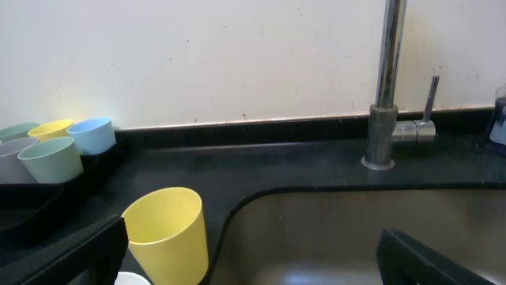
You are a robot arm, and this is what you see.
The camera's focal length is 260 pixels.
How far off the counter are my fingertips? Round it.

Approximately 17 cm.

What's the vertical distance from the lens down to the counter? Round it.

Approximately 24 cm.

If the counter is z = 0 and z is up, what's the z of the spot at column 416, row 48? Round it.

Approximately 15 cm.

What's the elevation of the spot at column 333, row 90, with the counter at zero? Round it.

Approximately 9 cm.

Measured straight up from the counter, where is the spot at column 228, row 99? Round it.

Approximately 9 cm.

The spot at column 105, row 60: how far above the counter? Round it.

Approximately 18 cm.

